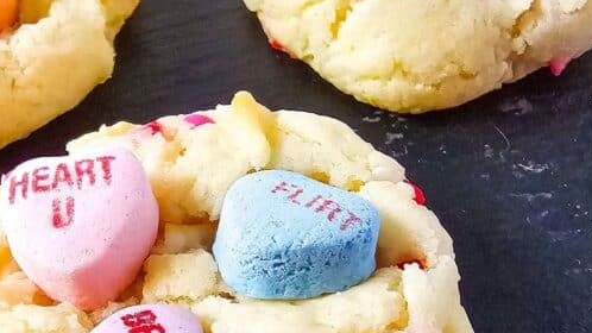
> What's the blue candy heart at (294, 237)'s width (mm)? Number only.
18
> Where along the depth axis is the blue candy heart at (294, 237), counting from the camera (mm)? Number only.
176
